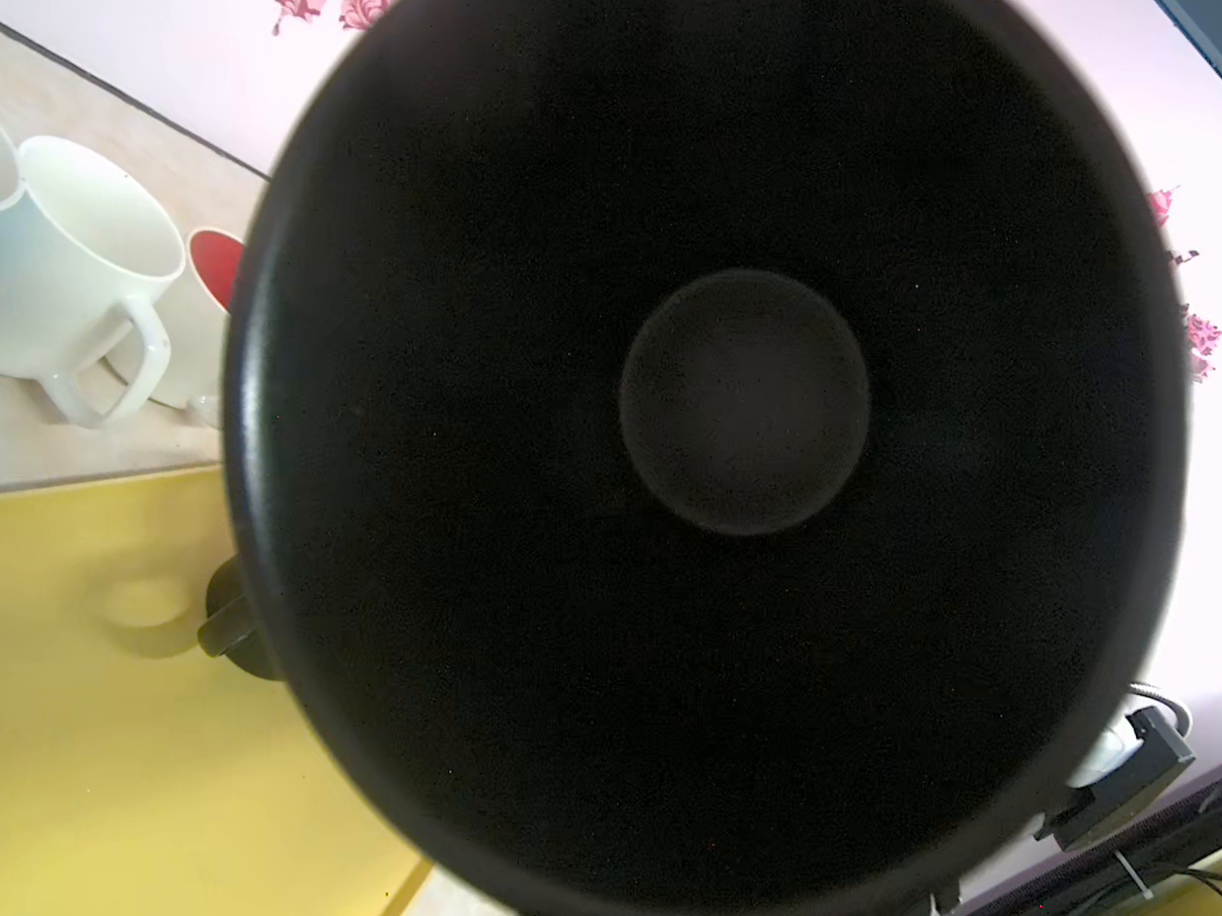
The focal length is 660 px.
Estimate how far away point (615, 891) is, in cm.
5.9
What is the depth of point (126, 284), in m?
0.335
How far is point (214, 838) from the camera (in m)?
0.312
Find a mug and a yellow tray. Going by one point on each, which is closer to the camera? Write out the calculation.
Mug: at (78, 255), depth ≈ 31.4 cm
Yellow tray: at (45, 822), depth ≈ 26.0 cm
Compare the depths: 26.0 < 31.4
Closer: yellow tray
